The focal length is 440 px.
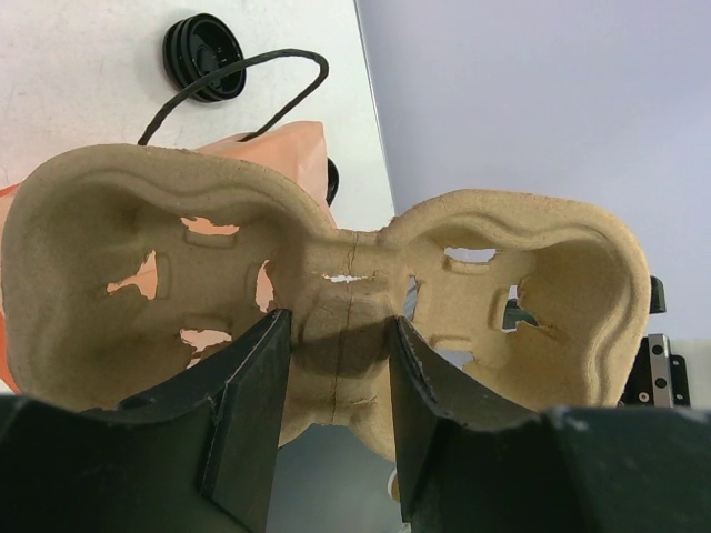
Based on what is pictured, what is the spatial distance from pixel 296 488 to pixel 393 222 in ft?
2.09

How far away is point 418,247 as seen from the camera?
0.16m

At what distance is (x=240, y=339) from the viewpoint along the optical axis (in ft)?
0.37

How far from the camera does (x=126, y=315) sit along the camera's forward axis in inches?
6.66

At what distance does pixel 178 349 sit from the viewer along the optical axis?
0.18m

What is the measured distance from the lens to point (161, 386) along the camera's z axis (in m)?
0.08

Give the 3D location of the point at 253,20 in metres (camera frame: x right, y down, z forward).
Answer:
(-0.132, -0.334, 0.575)

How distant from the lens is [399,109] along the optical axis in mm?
794

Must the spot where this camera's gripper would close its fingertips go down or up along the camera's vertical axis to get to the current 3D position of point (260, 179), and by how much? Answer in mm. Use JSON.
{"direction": "up", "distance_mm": 45}

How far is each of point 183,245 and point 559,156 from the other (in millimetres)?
670

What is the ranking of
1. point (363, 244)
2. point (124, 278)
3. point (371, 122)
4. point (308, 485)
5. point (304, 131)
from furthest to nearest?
point (371, 122) > point (308, 485) > point (304, 131) > point (124, 278) > point (363, 244)

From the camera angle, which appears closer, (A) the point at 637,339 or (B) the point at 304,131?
(A) the point at 637,339

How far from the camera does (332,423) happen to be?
158 millimetres

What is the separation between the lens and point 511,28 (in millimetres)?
654

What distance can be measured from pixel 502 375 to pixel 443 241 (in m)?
0.07

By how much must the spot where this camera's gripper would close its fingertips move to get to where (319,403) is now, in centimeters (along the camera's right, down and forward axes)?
(-0.7, 3.0, 0.7)

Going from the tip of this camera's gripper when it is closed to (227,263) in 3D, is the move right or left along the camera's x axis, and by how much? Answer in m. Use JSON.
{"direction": "left", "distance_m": 0.044}

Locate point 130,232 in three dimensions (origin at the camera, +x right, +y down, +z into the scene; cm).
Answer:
(-8.5, -1.5, 16.6)

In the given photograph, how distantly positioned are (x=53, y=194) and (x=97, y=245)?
0.092 ft

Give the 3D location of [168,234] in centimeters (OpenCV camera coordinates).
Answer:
(-7.2, -1.4, 16.9)

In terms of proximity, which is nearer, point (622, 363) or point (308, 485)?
point (622, 363)

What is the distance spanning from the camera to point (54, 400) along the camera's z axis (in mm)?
146

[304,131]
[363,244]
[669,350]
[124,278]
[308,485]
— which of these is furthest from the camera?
[308,485]

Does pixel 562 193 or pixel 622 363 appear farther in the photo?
pixel 562 193

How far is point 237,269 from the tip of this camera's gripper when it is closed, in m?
0.05

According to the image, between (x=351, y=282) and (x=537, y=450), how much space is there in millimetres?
108
